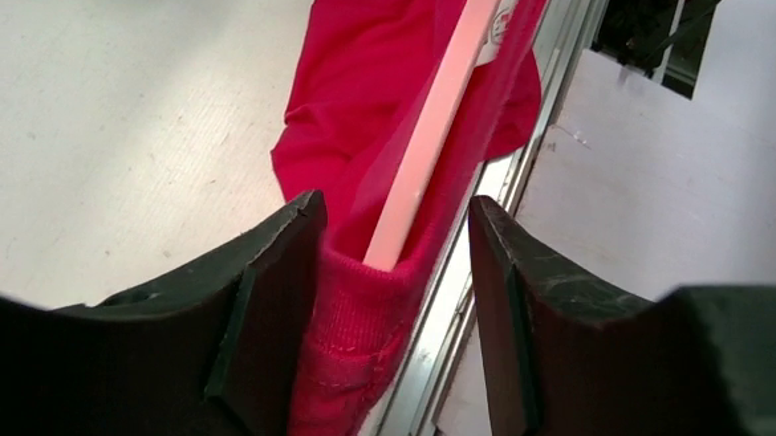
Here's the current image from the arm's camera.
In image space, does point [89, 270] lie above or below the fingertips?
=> below
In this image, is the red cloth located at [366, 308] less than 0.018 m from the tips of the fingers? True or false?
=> false
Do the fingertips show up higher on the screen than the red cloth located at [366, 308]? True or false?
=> true
